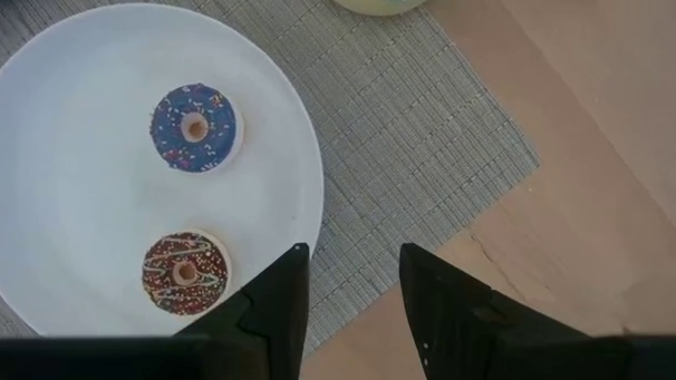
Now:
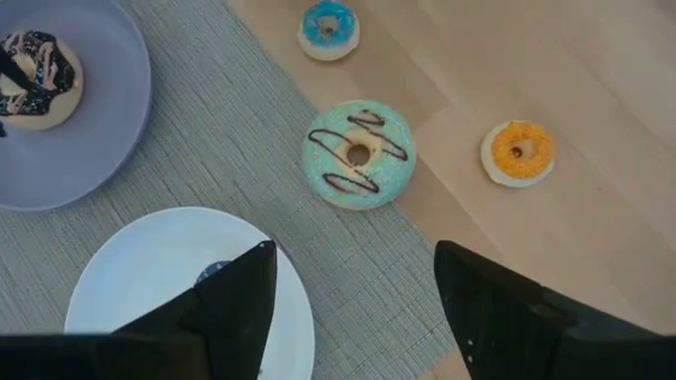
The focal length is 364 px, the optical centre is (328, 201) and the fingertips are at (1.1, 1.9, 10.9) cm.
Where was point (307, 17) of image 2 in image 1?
out of view
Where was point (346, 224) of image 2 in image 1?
[360, 42]
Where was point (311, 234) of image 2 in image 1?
[312, 57]
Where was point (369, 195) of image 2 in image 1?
out of view
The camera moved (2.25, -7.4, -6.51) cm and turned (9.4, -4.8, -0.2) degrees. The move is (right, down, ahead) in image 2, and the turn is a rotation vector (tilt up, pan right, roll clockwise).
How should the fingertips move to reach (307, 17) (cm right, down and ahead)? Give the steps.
Same point in image 1: out of view, so can't triangulate
Estimated depth ~ 29.0 cm
Right of the camera = (x - centre x) * depth / focal length = (307 - 328) * 29.0 / 364 = -1.7 cm
Down from the camera = (y - centre y) * depth / focal length = (17 - 201) * 29.0 / 364 = -14.7 cm
From the fingertips = (right, down, depth) - fingertips = (-1.7, -14.7, 29.0) - (1.1, 1.9, 10.9) = (-2.8, -16.6, 18.1) cm
Would the fingertips close on that exact spot? no
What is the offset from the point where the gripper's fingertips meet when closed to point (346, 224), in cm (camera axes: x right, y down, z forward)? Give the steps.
Same point in image 1: (360, 42)
Lens distortion: small
Without the rotation = (360, 42) rotated by (-9.4, 4.8, 0.2) degrees = (389, 108)
Parallax in y = 108 - 224 = -116 px
Pixels from centre = 108 - 201 = -93 px
Depth = (focal length * move down - pixels from centre * move ahead) / parallax = (364 * (-7.4) - (-93) * (-6.51)) / (-116) = (-2693.6 - 605.43) / (-116) = -3299.03 / (-116) = 28.4 cm
Right of the camera = (x - centre x) * depth / focal length = (346 - 328) * 28.4 / 364 = 1.4 cm
Down from the camera = (y - centre y) * depth / focal length = (224 - 201) * 28.4 / 364 = 1.8 cm
From the fingertips = (right, down, depth) - fingertips = (1.4, 1.8, 28.4) - (1.1, 1.9, 10.9) = (0.3, -0.1, 17.5) cm
Would the fingertips close on that exact spot? no
